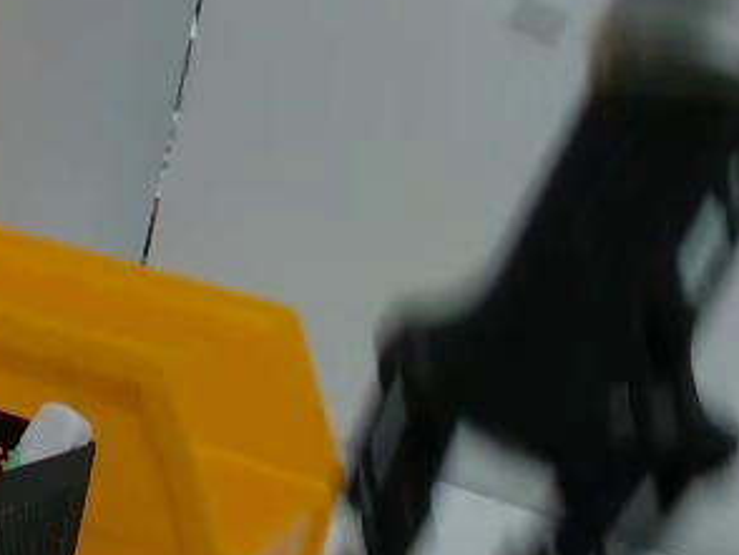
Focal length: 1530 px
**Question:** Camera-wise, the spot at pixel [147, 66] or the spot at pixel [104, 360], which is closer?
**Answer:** the spot at pixel [104, 360]

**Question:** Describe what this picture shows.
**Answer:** A blurry, dark gripper-like device is on the right, over a pale grey surface, with a yellow-orange plastic container at the lower left that has a few items in it.

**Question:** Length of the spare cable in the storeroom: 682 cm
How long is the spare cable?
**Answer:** 682 cm

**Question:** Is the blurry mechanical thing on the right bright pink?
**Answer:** No, it's black.

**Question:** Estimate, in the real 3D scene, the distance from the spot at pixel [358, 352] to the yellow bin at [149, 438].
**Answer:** 44.2 cm

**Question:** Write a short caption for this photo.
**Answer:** A blurred black gripper beside a yellow-orange plastic container.

